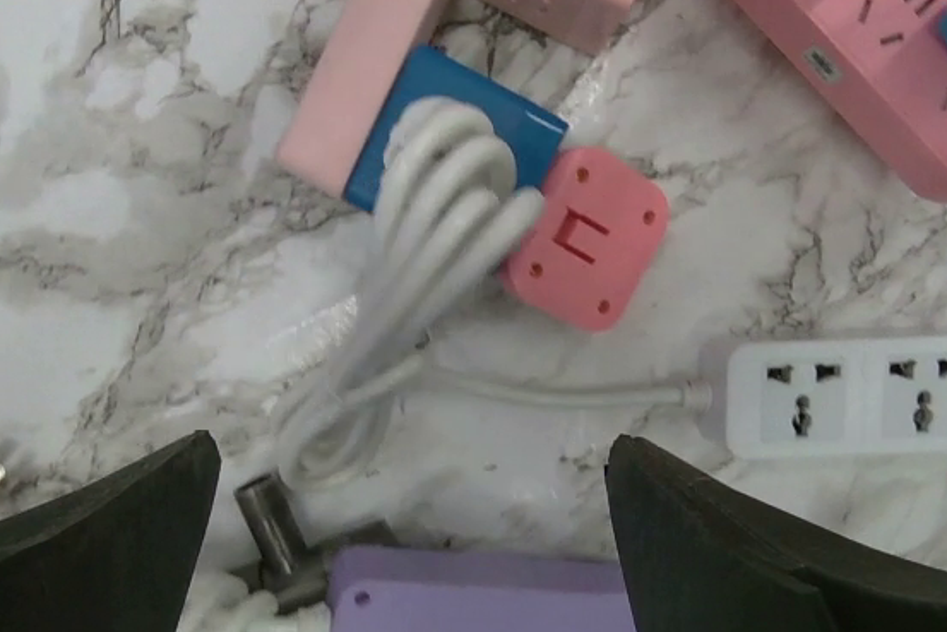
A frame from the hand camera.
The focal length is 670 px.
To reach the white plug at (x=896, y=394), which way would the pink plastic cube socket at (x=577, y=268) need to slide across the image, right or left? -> right
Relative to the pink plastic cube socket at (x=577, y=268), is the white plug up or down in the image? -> down
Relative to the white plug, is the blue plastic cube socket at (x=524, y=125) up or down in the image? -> up
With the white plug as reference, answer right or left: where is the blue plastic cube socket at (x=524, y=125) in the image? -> left
